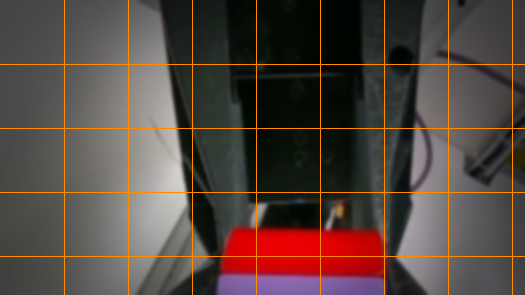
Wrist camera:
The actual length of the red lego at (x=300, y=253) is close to 0.032 m.
